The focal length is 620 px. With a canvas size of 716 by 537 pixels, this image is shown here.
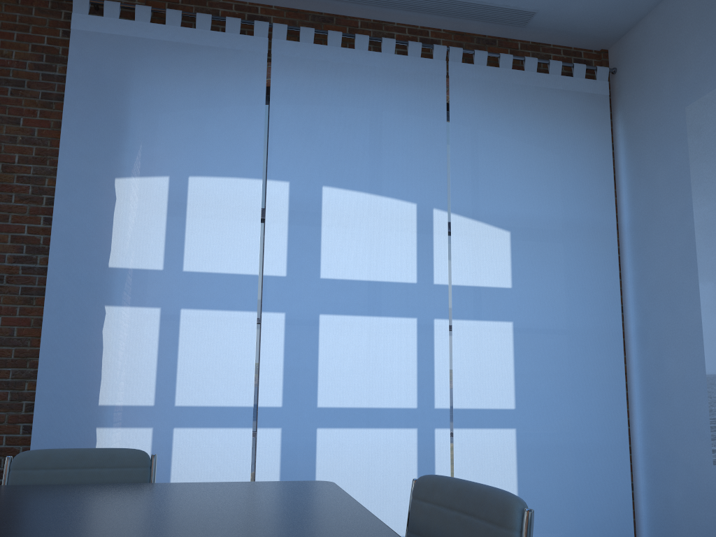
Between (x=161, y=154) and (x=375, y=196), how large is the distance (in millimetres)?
1491

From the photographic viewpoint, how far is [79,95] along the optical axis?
4102 mm

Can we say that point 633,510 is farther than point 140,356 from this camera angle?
Yes

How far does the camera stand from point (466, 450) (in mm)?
4266

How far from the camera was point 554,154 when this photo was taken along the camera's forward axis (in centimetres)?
478

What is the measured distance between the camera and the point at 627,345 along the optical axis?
4706 millimetres

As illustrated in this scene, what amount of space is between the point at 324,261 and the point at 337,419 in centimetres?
107

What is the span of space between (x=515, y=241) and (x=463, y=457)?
161 centimetres

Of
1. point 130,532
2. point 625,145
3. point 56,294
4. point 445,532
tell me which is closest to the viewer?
point 130,532

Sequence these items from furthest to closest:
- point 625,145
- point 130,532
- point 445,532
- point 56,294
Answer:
point 625,145 → point 56,294 → point 445,532 → point 130,532

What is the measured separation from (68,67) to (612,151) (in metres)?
4.09

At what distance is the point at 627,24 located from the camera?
4787mm

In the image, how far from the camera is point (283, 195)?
14.1 ft

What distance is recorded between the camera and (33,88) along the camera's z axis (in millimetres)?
4123

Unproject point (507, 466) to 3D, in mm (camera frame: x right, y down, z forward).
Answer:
(1043, 1206, 4308)

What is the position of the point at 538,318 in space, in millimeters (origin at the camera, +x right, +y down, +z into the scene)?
(1317, 185, 4532)

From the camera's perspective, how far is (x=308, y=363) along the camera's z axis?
4.14 m

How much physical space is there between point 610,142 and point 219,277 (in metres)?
3.21

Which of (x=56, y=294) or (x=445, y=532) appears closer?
(x=445, y=532)

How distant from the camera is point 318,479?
159 inches

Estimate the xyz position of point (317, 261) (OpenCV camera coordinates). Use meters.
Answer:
(-0.28, -0.22, 4.26)

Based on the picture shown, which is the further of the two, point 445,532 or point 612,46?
point 612,46

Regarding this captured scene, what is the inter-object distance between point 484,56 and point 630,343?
8.07ft
